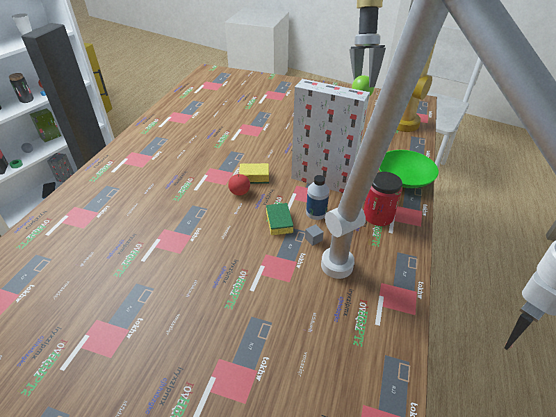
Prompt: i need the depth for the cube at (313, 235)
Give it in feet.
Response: That's 3.4 feet.

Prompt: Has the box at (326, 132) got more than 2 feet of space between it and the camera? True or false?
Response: True.

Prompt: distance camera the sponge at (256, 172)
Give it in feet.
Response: About 4.0 feet.

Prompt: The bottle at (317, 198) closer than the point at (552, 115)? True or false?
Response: False.

